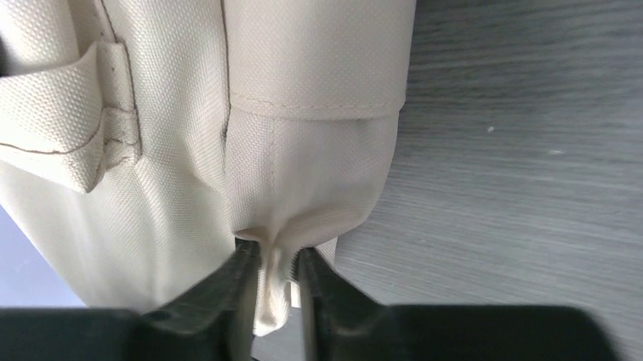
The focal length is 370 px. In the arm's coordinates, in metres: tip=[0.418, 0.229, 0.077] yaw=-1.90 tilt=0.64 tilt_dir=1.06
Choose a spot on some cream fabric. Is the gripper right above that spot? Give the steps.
Cream fabric: pixel (143, 159)
Going straight down, the gripper lands at: (276, 246)
Gap right in the picture: about -0.050 m
Gap up in the picture: about 0.033 m
Picture right, in the arm's axes = (cos(yaw), sin(yaw)) = (cos(-1.90), sin(-1.90)) = (-0.323, -0.946)
Picture up, in the arm's axes = (-sin(yaw), cos(yaw)) = (0.946, -0.323)
Move = gap right * picture right + gap up * picture up = -0.050 * (-0.323, -0.946) + 0.033 * (0.946, -0.323) = (0.047, 0.037) m
Goal = tip + move = (0.418, 0.229) + (0.047, 0.037) = (0.465, 0.266) m
Length of the move = sqrt(0.047^2 + 0.037^2) = 0.060 m
Lined up (within 0.02 m)? 0.060 >= 0.02, so no
